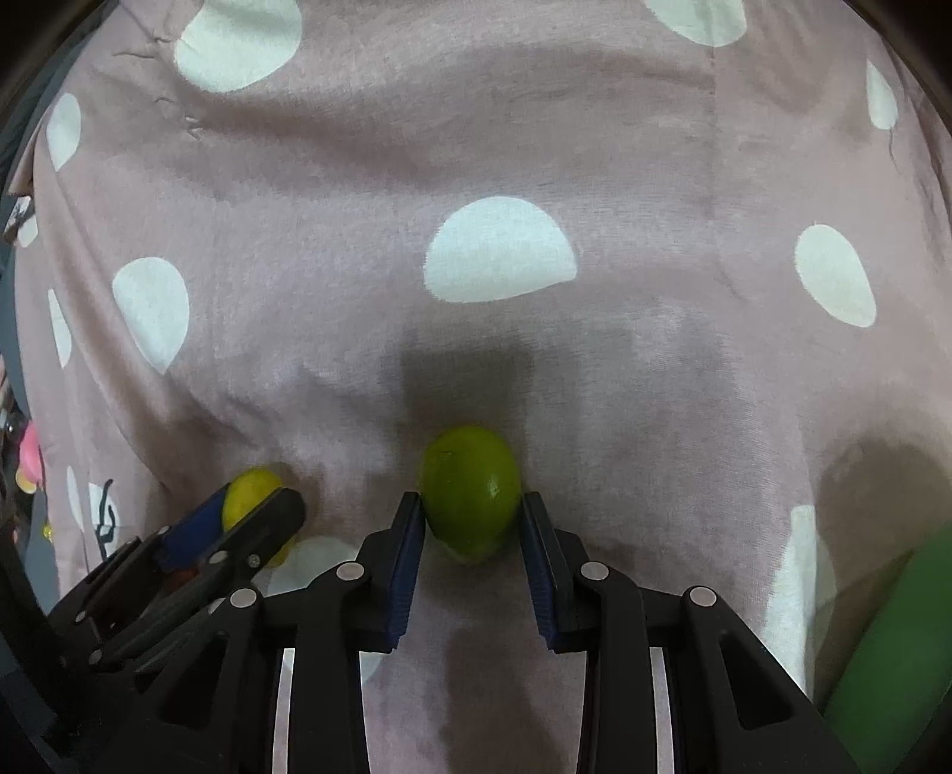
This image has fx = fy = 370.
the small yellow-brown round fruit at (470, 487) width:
3.1 centimetres
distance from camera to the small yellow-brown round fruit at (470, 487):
10.6 centimetres
